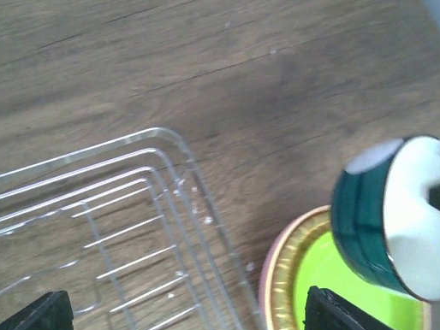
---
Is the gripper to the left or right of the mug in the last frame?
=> Left.
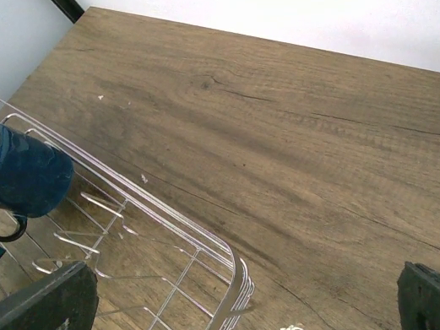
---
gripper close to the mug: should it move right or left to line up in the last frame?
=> Left.
